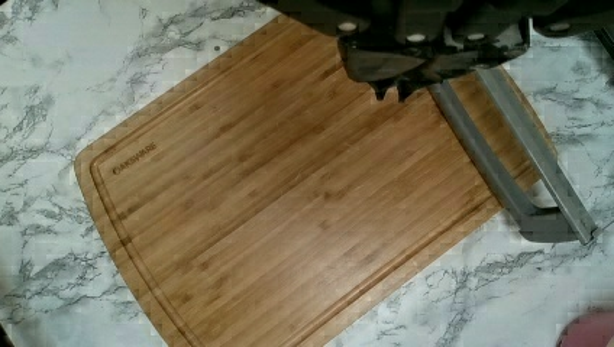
Relative to the camera, the handle at (490,168) sits at a depth of 42cm.
Looking through the camera, point (475,294) is about 43cm away.
Seen from the camera, the wooden cutting board at (275,201) lies at a depth of 44cm.
The distance separating the handle at (490,168) and the wooden cutting board at (275,201) is roughly 21cm.
The photo places point (81,68) at a depth of 47cm.
Point (87,51) is at a depth of 48cm.
Between point (87,51) and point (475,294), the distance is 47cm.
The distance from the camera to point (145,279) is 43cm.
